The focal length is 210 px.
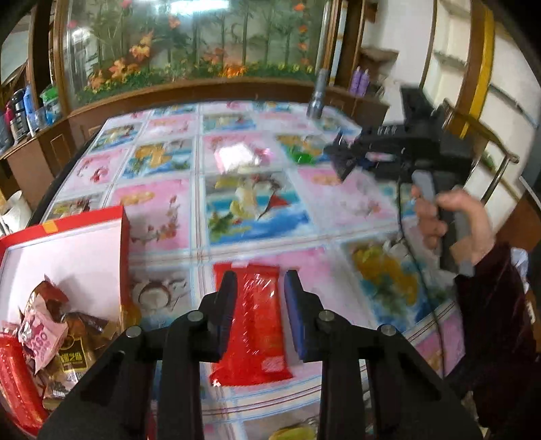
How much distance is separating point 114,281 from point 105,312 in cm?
3.5

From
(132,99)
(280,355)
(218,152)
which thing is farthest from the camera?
(132,99)

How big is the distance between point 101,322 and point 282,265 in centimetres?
18.2

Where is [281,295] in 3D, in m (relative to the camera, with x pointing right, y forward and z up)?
(0.010, 0.184, -0.069)

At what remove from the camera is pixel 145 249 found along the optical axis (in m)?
0.198

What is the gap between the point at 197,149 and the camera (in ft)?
1.160

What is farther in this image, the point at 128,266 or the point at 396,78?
the point at 396,78

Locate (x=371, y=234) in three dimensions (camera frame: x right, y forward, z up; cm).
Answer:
(13.6, 25.8, -1.9)

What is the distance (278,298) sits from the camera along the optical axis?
0.592 ft

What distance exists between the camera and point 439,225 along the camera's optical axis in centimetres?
15.5

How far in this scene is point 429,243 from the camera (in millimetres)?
171

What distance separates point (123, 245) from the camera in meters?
0.175

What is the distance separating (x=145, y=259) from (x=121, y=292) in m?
0.060

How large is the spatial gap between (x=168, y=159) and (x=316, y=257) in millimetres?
290

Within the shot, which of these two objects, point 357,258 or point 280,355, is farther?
point 357,258

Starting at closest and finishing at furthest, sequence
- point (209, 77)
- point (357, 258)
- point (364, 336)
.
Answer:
point (364, 336), point (357, 258), point (209, 77)

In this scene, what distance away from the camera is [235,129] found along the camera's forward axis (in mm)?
434

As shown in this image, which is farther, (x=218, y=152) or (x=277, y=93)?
(x=277, y=93)

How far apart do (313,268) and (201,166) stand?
0.231m

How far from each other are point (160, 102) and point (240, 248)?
123.3 centimetres

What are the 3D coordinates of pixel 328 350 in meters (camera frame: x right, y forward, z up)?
(0.021, 0.061, -0.046)

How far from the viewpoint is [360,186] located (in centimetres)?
33.2

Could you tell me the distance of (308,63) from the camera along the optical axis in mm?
1191
